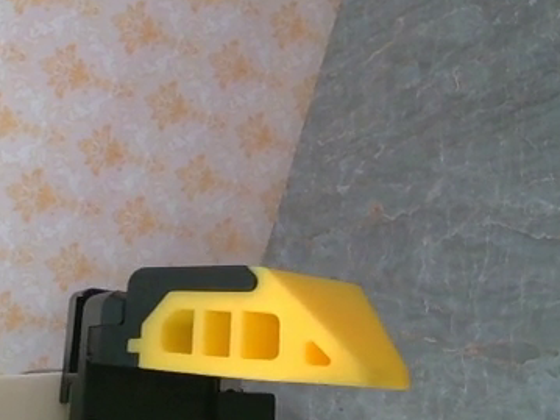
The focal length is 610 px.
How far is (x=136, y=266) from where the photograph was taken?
2.418 feet

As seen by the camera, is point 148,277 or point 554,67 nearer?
point 148,277

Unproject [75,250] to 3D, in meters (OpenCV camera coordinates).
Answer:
(-0.240, 0.047, 0.696)

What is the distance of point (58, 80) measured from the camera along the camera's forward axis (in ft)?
2.146

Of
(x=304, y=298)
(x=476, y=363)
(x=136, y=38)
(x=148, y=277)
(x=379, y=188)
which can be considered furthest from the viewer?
(x=136, y=38)

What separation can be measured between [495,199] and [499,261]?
51 mm

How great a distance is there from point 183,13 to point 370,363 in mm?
657

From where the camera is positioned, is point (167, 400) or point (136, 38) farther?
point (136, 38)

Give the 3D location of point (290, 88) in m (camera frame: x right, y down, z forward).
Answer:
(0.013, -0.157, 0.800)

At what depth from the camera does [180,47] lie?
71.7 centimetres

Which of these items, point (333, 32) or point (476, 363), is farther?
point (333, 32)

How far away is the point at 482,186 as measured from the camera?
1.682 ft

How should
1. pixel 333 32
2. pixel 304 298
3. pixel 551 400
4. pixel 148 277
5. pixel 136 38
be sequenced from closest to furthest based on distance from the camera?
pixel 304 298, pixel 148 277, pixel 551 400, pixel 136 38, pixel 333 32

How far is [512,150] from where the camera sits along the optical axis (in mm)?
498

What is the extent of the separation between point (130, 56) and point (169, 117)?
83 mm

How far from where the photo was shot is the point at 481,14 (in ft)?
1.836

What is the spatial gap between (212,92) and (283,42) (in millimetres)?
115

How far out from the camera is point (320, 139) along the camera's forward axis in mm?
721

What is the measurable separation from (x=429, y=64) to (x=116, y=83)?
1.112ft

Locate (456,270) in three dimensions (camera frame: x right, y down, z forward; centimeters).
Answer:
(14.4, 5.1, 51.5)

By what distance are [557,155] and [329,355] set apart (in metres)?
0.395

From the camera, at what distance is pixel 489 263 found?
491mm

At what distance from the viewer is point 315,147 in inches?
28.60
